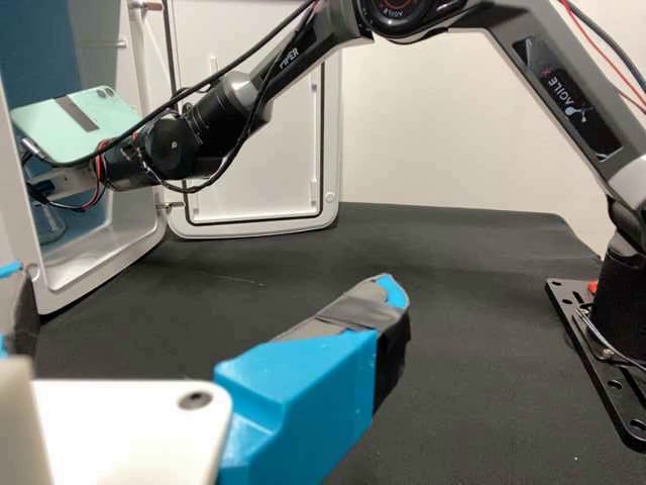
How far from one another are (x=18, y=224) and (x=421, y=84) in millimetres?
620

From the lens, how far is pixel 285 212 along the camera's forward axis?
71.2 centimetres

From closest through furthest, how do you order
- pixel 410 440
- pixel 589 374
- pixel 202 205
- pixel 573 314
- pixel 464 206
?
pixel 410 440 < pixel 589 374 < pixel 573 314 < pixel 202 205 < pixel 464 206

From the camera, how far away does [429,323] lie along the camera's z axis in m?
0.468

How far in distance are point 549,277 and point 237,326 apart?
0.392 m

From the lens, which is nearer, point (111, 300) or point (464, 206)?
point (111, 300)

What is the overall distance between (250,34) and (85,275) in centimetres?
37.3

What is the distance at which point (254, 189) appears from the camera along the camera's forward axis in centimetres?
69.2

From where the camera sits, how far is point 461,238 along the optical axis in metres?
0.696

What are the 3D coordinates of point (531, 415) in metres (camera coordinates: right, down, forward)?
(0.160, 0.130, 0.348)

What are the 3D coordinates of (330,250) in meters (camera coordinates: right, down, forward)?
(0.014, 0.008, 0.650)

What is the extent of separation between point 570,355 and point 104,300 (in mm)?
483

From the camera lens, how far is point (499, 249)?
65.8cm

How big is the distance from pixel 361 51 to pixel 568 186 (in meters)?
0.428

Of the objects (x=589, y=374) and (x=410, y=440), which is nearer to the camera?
(x=410, y=440)

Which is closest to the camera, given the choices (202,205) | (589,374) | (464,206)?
(589,374)

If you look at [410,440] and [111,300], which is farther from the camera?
[111,300]

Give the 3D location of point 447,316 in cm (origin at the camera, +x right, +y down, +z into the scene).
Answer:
(13.5, 7.7, 48.1)

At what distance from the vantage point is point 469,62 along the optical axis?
0.746 m

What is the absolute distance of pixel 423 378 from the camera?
388 mm

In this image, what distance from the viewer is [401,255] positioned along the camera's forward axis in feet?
2.087

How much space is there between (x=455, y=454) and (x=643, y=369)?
18.6 centimetres

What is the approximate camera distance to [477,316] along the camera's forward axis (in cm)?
48.2
